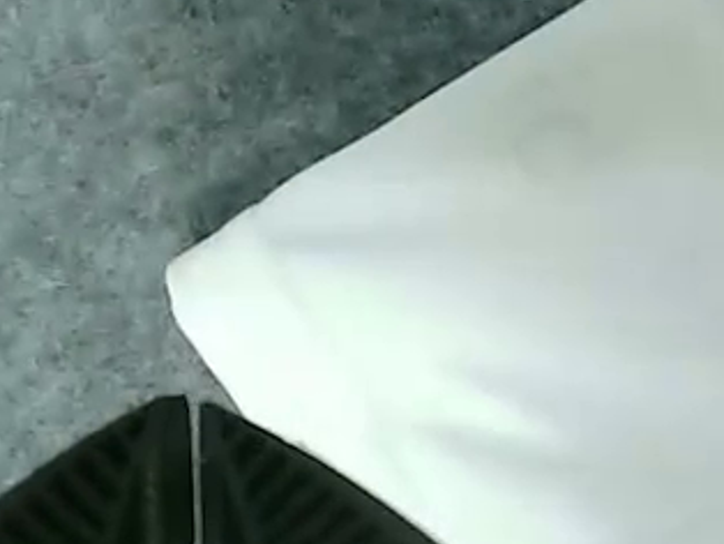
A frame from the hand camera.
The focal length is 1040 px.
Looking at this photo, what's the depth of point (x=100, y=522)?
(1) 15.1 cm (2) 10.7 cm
(2) 10.7 cm
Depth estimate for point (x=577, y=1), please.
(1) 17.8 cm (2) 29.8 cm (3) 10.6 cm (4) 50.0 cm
(1) 17.8 cm
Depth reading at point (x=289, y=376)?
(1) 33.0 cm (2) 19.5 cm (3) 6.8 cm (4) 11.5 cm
(2) 19.5 cm
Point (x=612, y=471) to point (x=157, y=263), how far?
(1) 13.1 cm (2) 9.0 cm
(2) 9.0 cm
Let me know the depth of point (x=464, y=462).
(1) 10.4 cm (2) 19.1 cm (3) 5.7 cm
(2) 19.1 cm
